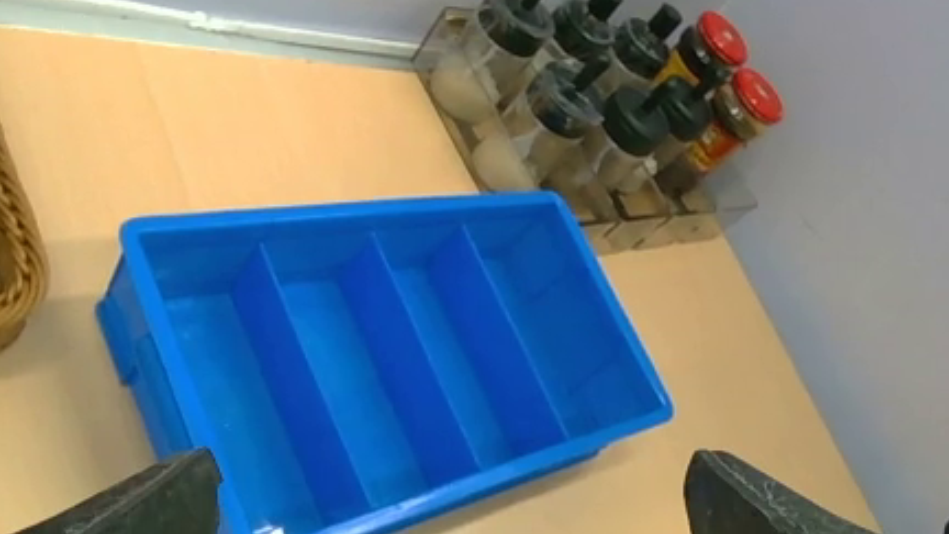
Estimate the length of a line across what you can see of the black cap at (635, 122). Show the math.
Real size ≈ 5.7 cm
Endpoints: (635, 89), (635, 154)
Size in pixels = 154 - 89 = 65 px
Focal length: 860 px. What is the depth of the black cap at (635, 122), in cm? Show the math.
Depth = focal length · real size / size in pixels = 860 · 5.7 / 65 = 75.4 cm
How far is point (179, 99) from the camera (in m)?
0.611
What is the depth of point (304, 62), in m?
0.699
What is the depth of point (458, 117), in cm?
76.0
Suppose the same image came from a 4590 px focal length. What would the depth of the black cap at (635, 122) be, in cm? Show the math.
Depth = focal length · real size / size in pixels = 4590 · 5.7 / 65 = 402.5 cm
